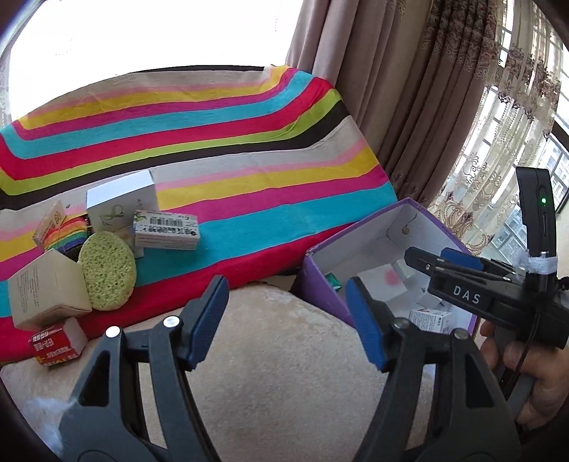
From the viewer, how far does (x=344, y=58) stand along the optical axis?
433mm

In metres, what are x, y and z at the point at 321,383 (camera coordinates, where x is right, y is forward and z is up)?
(0.021, 0.107, -0.099)

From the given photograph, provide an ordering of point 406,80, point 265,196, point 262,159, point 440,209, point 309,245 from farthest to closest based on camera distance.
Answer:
point 440,209
point 406,80
point 262,159
point 265,196
point 309,245

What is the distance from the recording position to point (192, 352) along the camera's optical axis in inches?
2.45

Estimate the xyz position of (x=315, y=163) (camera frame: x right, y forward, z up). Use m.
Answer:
(0.060, 0.440, 0.122)

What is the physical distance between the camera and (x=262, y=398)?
3.72 inches

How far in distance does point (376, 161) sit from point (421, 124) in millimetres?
586

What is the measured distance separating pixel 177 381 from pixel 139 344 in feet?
0.10

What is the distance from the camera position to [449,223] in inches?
35.31

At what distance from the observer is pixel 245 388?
98mm

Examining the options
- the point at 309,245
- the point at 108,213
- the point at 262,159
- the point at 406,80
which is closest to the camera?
the point at 108,213

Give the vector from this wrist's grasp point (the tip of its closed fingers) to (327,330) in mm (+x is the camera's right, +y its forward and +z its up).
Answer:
(32, 23, -49)

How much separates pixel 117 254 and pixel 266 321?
15.3 centimetres

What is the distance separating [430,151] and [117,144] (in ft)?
3.58

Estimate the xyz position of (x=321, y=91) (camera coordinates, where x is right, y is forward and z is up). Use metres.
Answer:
(0.084, 0.466, 0.321)

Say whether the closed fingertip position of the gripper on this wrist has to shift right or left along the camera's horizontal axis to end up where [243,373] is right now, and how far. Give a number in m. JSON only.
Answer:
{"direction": "left", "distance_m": 0.026}

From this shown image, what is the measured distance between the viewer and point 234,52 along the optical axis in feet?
1.71

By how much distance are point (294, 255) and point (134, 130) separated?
1.517 ft

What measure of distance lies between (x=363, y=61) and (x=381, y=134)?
20.61 inches

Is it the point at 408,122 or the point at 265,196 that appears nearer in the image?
the point at 265,196

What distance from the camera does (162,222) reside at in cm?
20.0

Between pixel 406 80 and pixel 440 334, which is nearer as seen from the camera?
pixel 440 334

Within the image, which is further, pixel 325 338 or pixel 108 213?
pixel 108 213

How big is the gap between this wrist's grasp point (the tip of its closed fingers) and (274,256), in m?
0.12

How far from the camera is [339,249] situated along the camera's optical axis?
0.33 m

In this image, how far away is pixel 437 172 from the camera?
2.586ft

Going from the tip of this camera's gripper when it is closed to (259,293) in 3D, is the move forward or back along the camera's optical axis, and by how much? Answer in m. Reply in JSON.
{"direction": "forward", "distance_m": 0.071}
